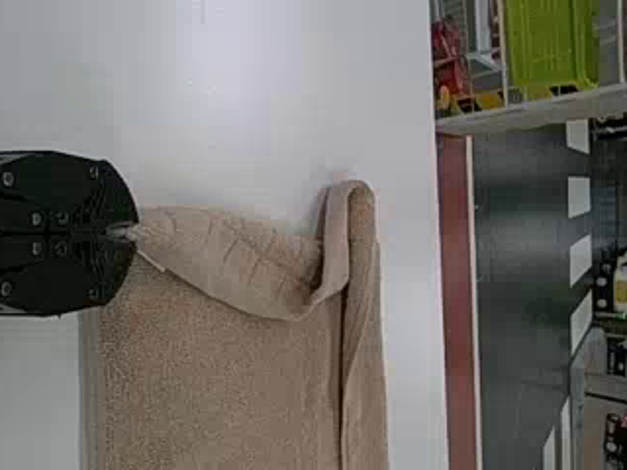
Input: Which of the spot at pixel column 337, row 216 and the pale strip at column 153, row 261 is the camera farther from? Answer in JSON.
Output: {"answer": "spot at pixel column 337, row 216"}
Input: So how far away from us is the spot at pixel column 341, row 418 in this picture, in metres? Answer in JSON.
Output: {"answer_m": 0.381}
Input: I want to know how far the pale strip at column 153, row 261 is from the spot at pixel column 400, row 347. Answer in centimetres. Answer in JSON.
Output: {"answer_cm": 31.1}
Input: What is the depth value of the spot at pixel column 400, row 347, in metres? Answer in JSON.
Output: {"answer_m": 0.469}
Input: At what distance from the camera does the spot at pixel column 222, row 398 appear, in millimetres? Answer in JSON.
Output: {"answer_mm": 289}
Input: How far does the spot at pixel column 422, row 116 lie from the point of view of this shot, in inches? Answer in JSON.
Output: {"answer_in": 20.0}
